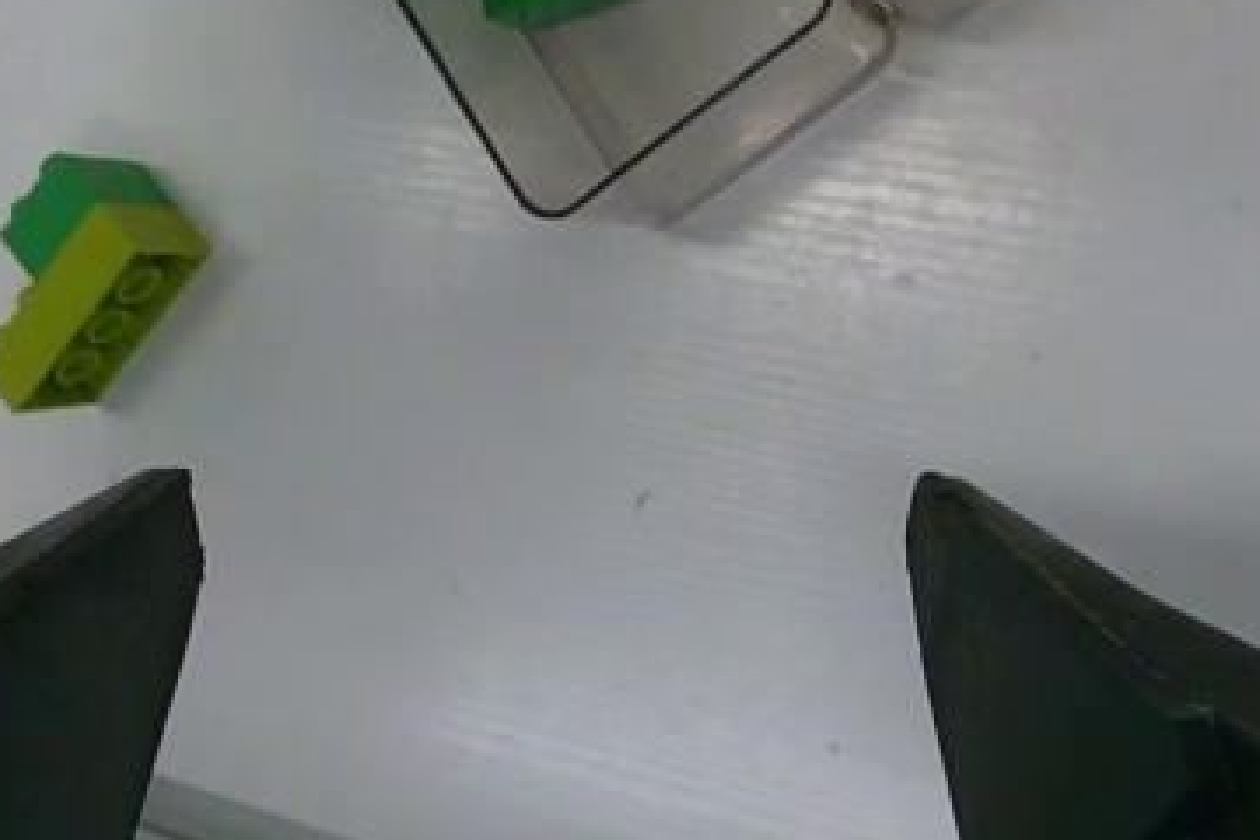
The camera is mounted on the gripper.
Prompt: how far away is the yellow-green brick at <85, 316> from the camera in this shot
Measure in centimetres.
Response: around 36.4 centimetres

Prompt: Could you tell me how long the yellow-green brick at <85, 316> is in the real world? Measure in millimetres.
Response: around 70 millimetres

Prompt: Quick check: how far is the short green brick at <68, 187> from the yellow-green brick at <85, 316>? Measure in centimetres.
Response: around 3.5 centimetres

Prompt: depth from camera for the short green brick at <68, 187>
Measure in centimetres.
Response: around 36.6 centimetres

